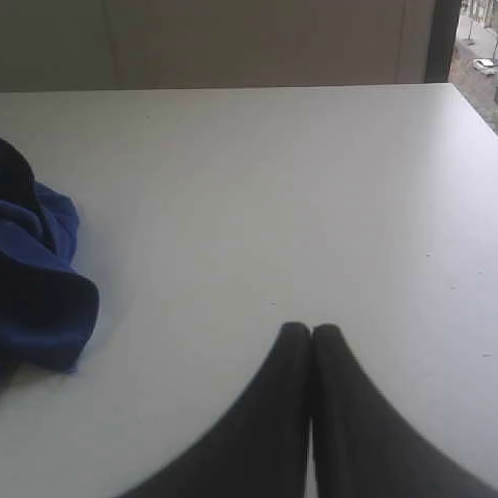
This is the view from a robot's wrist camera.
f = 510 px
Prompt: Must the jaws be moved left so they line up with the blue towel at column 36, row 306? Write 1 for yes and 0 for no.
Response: 1

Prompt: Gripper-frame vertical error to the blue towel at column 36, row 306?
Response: Down 9.1 centimetres.

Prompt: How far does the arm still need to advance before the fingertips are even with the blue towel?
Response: ~19.3 centimetres.

